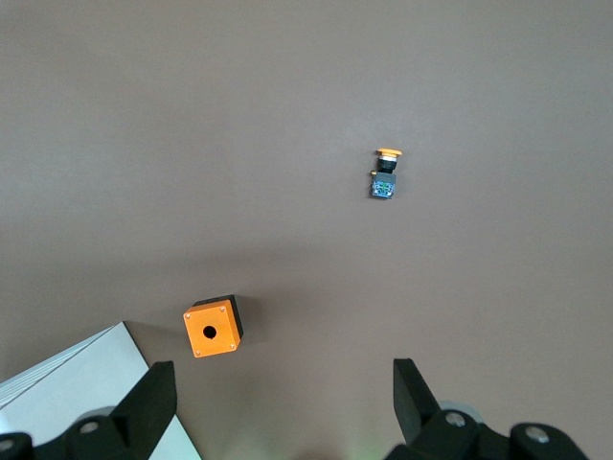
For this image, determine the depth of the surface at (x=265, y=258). Approximately 64.1 centimetres.
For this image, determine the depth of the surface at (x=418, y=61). Approximately 58.7 centimetres.
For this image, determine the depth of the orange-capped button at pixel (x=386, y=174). Approximately 58.7 centimetres.
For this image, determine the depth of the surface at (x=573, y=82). Approximately 58.3 centimetres.
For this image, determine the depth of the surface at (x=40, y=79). Approximately 61.0 centimetres.
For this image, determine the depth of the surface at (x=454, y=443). Approximately 9.5 centimetres.
